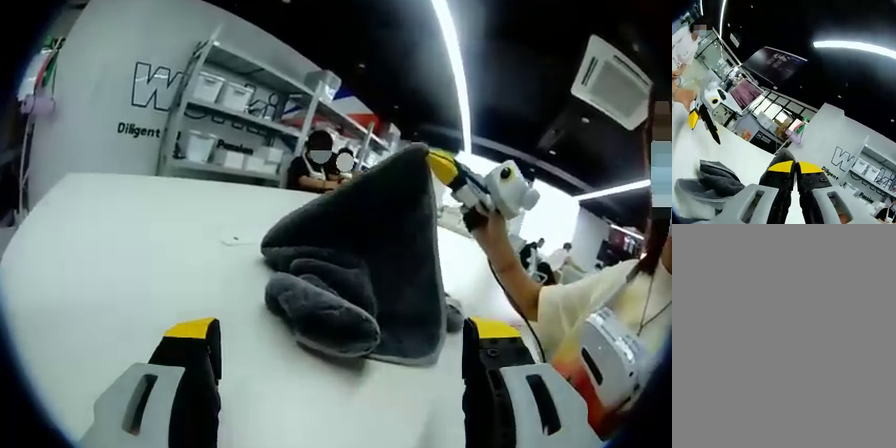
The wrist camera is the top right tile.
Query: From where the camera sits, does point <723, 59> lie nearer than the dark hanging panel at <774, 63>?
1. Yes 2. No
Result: 2
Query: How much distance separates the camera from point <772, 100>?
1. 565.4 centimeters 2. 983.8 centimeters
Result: 1
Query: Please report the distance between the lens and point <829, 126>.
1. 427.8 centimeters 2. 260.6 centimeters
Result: 2
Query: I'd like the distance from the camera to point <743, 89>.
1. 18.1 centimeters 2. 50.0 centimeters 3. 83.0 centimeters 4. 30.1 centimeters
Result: 3
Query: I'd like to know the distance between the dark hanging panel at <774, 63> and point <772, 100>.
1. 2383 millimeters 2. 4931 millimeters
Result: 2
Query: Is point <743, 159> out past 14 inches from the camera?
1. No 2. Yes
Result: 2
